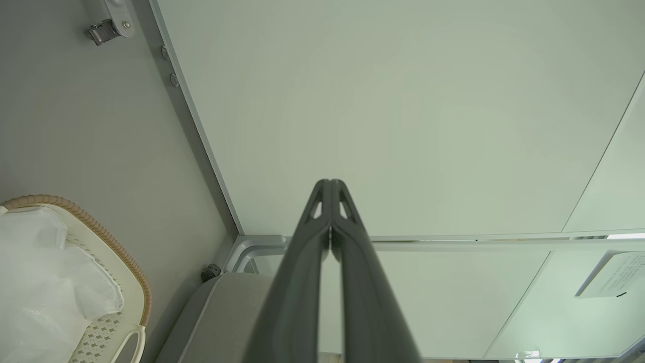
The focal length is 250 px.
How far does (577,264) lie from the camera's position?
2.577 feet

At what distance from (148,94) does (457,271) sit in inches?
44.01

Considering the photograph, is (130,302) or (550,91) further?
(550,91)

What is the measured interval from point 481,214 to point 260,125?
714 millimetres

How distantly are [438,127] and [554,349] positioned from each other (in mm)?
1252

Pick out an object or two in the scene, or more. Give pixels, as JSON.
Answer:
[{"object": "posted sheet", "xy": [611, 274]}]

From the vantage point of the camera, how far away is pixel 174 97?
0.725 m

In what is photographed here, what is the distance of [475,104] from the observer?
59.4cm

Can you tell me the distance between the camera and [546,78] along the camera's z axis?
544 mm

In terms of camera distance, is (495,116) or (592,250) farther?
(592,250)

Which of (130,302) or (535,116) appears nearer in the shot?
(130,302)

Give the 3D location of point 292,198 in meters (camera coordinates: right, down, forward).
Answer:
(-0.101, 0.024, 0.806)

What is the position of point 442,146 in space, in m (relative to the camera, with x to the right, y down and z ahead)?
(0.322, -0.119, 0.660)

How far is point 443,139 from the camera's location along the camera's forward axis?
0.650 m

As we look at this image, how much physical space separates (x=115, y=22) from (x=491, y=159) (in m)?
0.931

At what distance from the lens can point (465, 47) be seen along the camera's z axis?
1.767ft

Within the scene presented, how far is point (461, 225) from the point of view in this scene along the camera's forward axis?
0.775 meters

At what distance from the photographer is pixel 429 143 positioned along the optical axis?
2.169 ft
